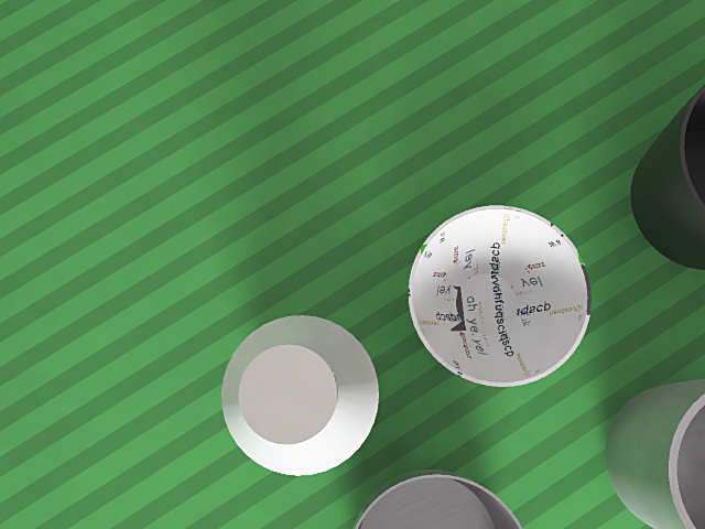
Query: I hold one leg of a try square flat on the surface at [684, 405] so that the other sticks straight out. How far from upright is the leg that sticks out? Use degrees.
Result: 90
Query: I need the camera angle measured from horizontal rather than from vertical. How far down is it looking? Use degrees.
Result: 80
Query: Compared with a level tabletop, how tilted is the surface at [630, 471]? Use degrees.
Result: 88
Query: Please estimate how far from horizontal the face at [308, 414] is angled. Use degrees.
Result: 0
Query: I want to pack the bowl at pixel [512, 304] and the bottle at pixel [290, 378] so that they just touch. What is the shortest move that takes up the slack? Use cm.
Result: 2.7
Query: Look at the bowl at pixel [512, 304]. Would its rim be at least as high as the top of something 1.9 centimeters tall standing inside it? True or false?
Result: True
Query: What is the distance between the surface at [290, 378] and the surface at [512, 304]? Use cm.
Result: 18.2
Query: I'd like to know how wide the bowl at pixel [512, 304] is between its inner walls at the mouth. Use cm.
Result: 8.1
